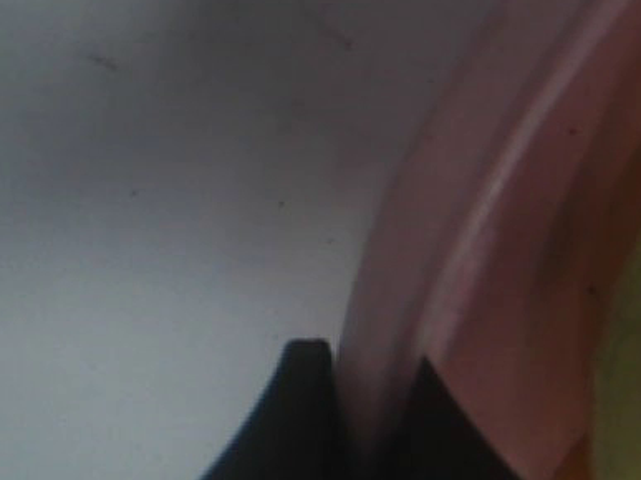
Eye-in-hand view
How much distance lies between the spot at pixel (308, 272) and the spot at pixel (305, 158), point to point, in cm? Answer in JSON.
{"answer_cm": 2.8}
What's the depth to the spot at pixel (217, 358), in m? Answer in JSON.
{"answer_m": 0.189}
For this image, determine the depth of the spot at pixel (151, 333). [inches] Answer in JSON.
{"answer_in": 7.1}
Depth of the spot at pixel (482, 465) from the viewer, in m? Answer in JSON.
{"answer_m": 0.084}
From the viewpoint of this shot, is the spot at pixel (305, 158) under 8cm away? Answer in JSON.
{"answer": false}
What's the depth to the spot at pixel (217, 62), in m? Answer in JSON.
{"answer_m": 0.153}
